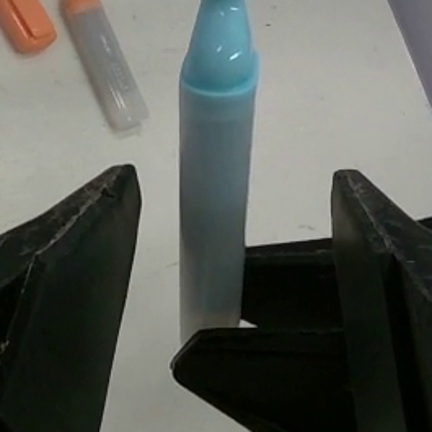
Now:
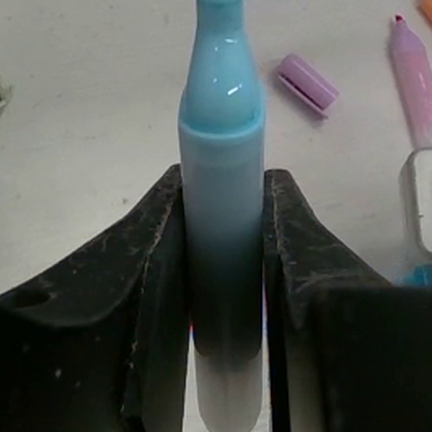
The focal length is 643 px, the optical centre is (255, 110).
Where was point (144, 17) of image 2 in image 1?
out of view
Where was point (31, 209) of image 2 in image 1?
out of view
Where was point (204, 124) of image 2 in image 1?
moved
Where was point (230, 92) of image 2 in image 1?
moved
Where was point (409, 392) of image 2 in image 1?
on the gripper
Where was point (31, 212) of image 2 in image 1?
out of view
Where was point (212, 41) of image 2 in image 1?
moved
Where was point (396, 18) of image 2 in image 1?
out of view
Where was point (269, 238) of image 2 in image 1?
on the gripper
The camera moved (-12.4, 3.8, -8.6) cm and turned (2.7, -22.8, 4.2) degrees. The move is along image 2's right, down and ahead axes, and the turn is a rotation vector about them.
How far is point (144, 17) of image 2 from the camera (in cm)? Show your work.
In image 1: out of view, so can't triangulate
Depth ≈ 39.3 cm
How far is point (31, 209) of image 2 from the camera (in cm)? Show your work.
In image 1: out of view, so can't triangulate
Depth ≈ 32.7 cm
